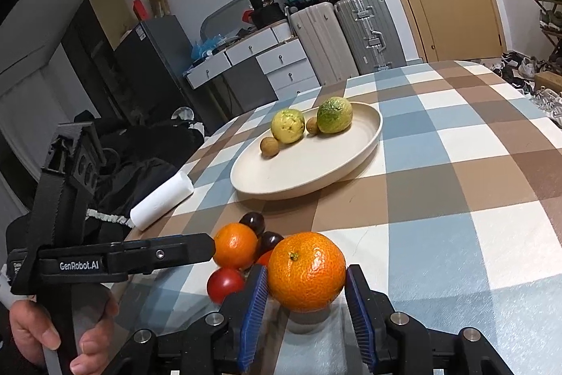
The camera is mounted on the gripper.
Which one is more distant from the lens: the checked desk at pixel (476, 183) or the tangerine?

the checked desk

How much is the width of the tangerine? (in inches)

around 1.5 inches

